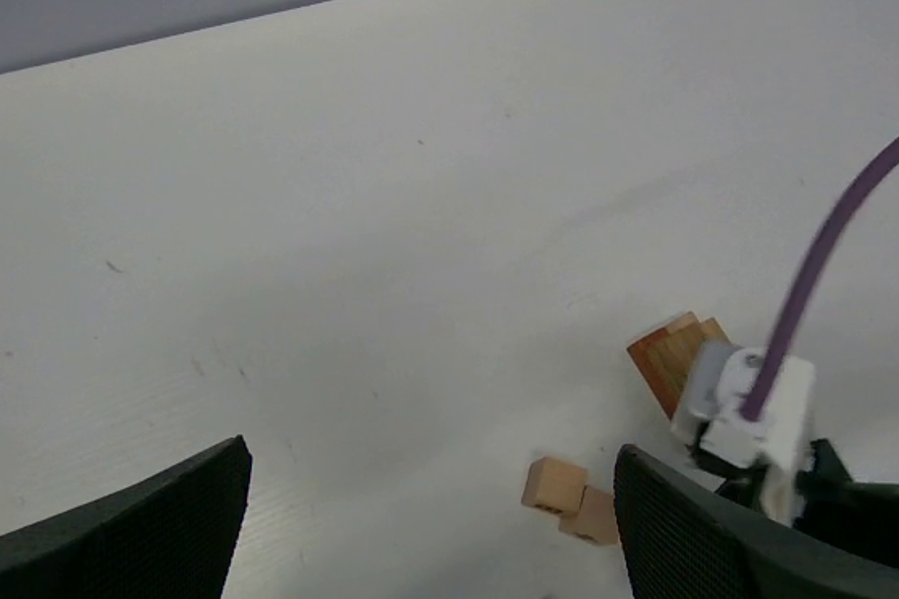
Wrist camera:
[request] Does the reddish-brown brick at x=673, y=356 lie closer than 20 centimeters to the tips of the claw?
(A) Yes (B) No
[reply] B
